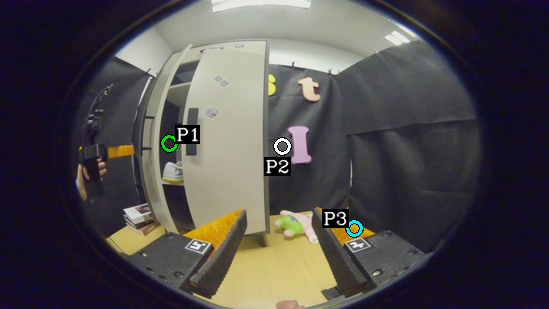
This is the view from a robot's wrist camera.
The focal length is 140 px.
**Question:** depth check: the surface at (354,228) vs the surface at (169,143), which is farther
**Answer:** the surface at (169,143)

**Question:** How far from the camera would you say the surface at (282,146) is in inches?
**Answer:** 38.5 inches

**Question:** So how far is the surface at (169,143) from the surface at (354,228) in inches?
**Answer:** 31.9 inches

